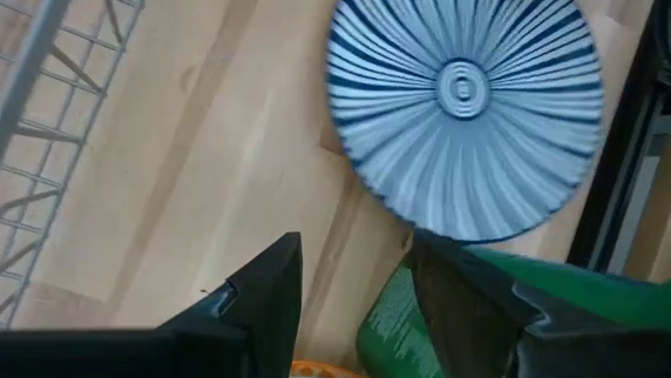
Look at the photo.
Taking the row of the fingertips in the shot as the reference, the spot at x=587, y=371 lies below it.
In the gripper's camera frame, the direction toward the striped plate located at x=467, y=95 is up.
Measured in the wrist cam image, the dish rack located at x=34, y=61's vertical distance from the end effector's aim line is 4.9 cm up.
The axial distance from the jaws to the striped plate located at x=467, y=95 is 19.4 cm.
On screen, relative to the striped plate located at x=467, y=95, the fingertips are lower.
